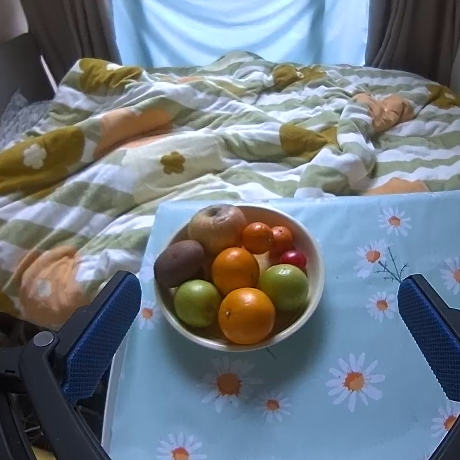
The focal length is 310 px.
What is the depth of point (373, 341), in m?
0.302
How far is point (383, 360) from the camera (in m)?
0.284
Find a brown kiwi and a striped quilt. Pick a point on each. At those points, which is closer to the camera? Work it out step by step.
Brown kiwi: pixel (180, 263), depth ≈ 31.1 cm
Striped quilt: pixel (48, 218), depth ≈ 63.3 cm
Depths: 31.1 < 63.3
Closer to the camera: brown kiwi
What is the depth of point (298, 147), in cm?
82.6
